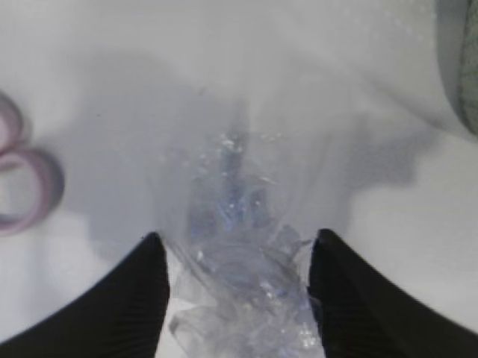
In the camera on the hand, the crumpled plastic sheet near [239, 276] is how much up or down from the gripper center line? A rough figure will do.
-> 16 millimetres down
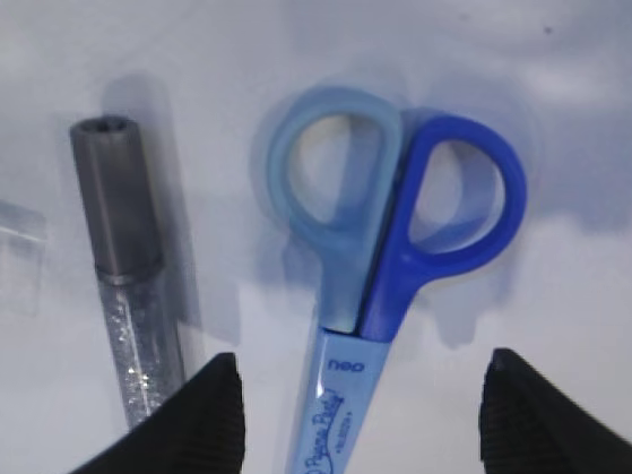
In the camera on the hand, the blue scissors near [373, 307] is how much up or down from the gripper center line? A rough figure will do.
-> 10 millimetres up
